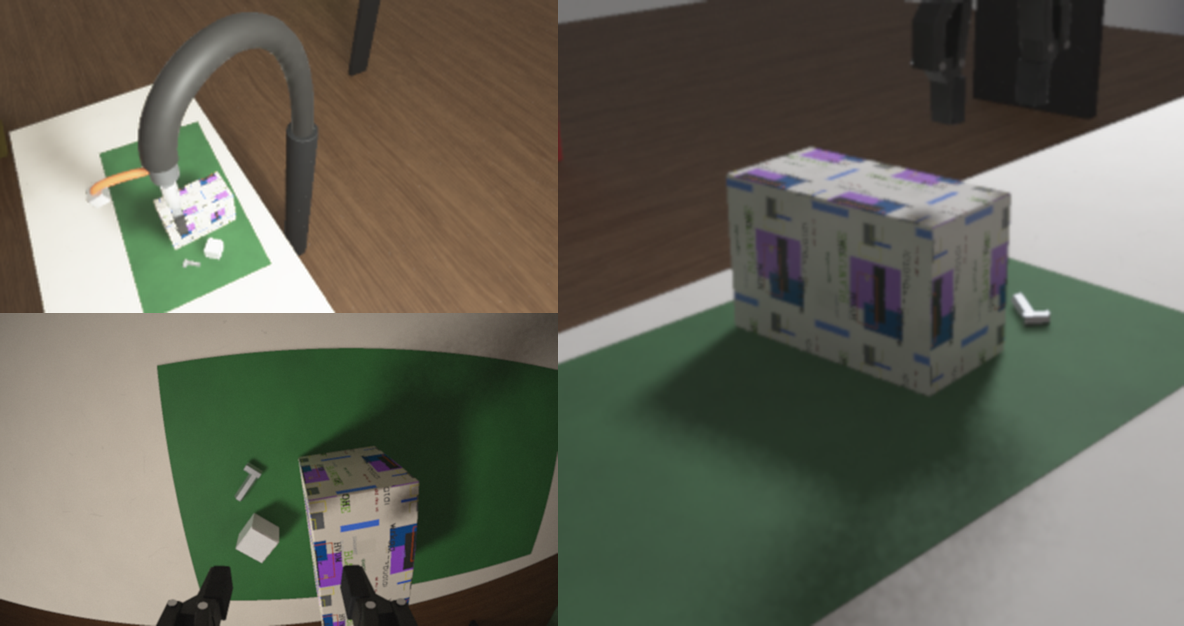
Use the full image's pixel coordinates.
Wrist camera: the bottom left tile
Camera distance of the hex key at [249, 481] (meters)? The hex key at [249, 481] sits about 0.272 meters away.
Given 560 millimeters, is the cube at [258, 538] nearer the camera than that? yes
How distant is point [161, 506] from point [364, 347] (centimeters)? My estimate is 25.8 centimeters.
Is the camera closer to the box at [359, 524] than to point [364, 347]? yes
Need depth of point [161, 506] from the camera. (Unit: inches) About 11.5 inches.
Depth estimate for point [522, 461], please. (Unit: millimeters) It's roughly 273 millimeters from the lens.
